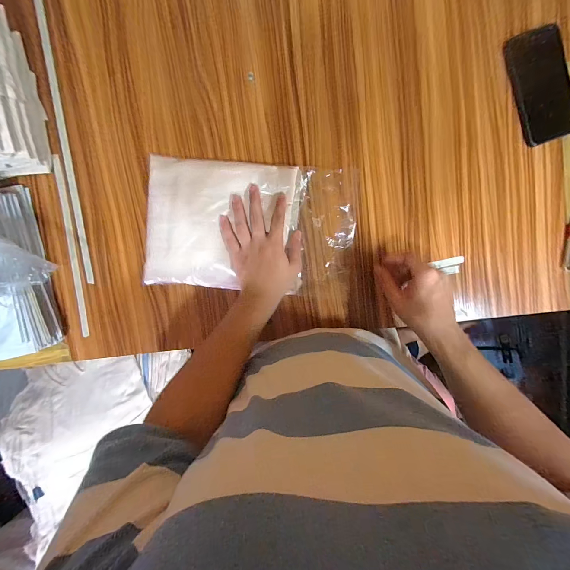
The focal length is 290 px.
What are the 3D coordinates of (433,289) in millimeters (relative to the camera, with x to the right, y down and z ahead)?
(200, 7, 396)

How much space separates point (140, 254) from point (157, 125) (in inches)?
8.62

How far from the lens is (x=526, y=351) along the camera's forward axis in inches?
45.26

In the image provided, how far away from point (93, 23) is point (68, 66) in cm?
7.8

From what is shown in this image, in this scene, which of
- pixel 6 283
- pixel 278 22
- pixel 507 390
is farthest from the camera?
pixel 278 22

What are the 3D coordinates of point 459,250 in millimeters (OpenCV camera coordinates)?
(298, -58, 505)

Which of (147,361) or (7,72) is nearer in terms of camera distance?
(7,72)

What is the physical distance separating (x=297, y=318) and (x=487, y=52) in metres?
0.520

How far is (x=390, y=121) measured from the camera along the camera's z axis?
0.484 metres

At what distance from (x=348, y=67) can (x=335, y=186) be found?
18.8cm

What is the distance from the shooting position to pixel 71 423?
0.706m

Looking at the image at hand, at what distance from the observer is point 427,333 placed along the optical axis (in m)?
0.396

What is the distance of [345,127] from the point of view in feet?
1.592

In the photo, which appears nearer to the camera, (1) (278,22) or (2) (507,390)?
(2) (507,390)

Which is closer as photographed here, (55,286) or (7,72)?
(7,72)

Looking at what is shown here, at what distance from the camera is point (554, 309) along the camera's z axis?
509 mm

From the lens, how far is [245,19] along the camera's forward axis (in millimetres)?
473

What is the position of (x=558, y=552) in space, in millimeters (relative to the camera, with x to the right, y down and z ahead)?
(145, 142, 153)

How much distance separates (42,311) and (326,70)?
0.610m

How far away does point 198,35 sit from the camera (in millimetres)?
475

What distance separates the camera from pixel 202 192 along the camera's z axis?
1.558ft

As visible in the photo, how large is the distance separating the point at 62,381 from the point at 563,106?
1.183 metres

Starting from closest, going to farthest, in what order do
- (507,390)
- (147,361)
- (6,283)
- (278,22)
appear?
(507,390) < (6,283) < (278,22) < (147,361)
